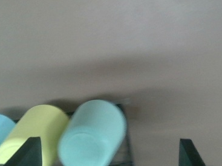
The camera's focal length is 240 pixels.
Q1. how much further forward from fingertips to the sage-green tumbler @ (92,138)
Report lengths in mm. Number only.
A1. 93

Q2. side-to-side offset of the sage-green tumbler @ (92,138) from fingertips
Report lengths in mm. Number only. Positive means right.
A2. -28

